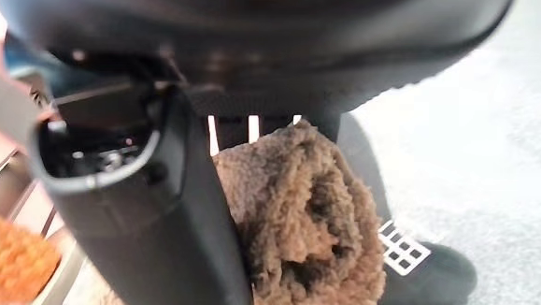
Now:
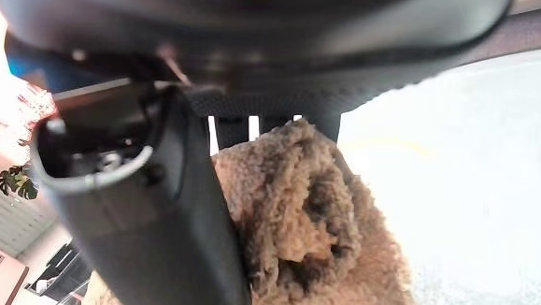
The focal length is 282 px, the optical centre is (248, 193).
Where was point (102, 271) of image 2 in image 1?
on the gripper
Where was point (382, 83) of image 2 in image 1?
on the gripper
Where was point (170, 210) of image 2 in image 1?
on the gripper
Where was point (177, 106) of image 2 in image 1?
on the gripper
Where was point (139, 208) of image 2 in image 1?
on the gripper
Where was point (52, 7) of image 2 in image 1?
on the gripper
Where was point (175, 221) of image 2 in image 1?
on the gripper
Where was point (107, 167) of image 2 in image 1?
on the gripper
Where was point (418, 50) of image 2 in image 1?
on the gripper
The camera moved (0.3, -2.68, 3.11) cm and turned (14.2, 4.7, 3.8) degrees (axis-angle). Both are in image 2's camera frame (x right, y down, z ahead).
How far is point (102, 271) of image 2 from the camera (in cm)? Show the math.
Match in image 1: it moves with the camera, so can't triangulate
Depth ~ 7.1 cm
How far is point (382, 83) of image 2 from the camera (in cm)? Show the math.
Match in image 1: it moves with the camera, so can't triangulate
Depth ~ 6.2 cm
